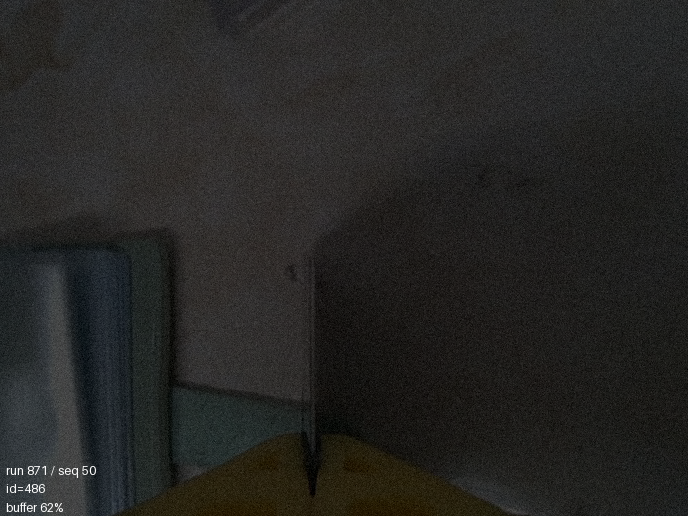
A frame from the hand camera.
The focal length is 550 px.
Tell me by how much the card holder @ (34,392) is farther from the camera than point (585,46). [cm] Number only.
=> 4.4
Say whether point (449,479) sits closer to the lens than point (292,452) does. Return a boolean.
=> False
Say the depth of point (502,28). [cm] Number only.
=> 11.8
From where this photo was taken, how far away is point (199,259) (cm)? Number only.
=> 15.1
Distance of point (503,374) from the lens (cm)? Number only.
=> 12.0
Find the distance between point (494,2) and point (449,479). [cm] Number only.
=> 10.5
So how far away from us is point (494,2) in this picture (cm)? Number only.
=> 11.9
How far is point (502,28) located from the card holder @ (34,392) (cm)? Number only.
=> 15.9
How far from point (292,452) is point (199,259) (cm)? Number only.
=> 8.1
